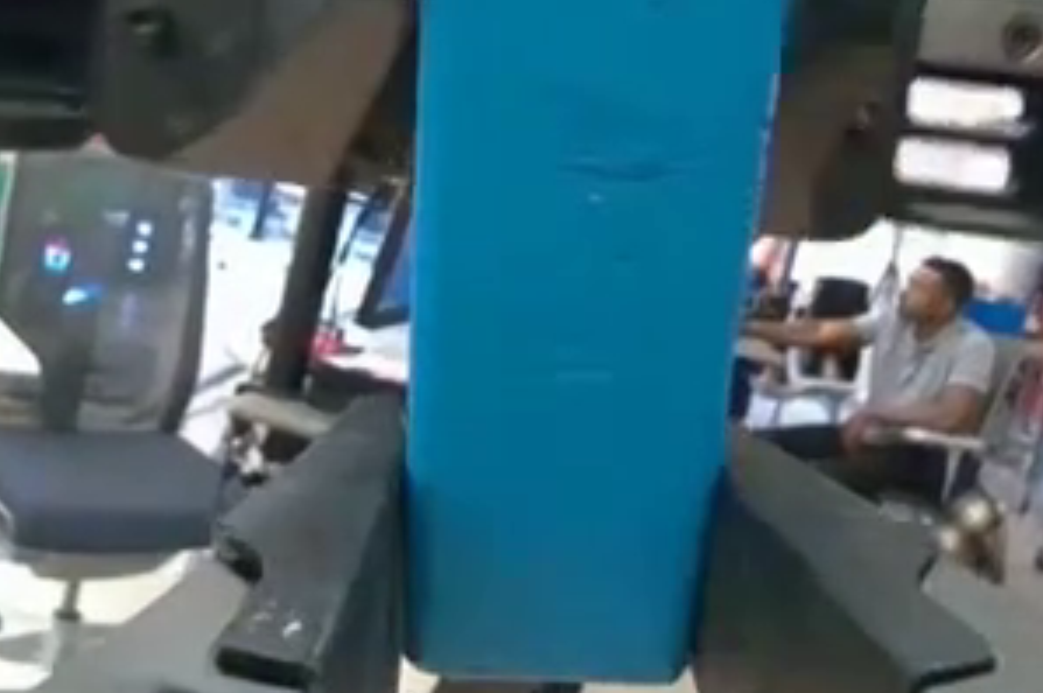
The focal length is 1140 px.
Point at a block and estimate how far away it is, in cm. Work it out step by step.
Pixel: (593, 152)
Edge pixels: (418, 177), (761, 190)
Span in pixels = √((761 - 418)² + (190 - 177)²) = 343 px
Actual span ≈ 2.4 cm
Distance from the camera = focal length · actual span / span in pixels = 1140 · 2.4 / 343 = 8.0 cm
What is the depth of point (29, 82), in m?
0.160
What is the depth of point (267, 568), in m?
0.072
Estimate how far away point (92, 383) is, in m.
2.337
